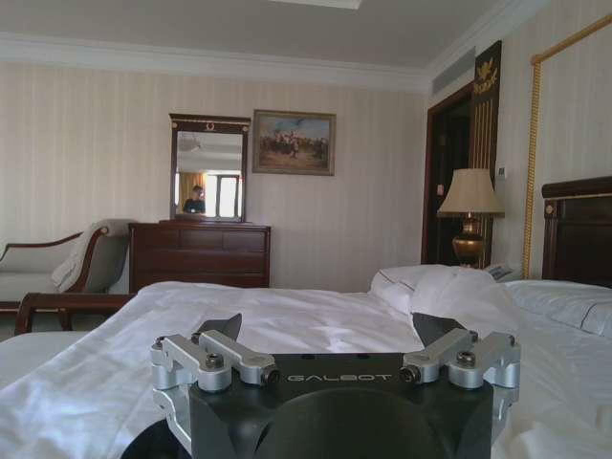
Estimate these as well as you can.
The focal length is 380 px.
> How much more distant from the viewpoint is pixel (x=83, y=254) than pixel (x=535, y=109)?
About 0.48 m.
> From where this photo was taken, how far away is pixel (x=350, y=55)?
About 3.47 m.
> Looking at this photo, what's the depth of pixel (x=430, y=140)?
About 3.64 m.
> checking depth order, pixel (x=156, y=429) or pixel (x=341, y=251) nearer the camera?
Pixel (x=156, y=429).
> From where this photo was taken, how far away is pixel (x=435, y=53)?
About 3.35 m.
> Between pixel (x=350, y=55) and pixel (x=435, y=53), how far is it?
About 0.76 m.
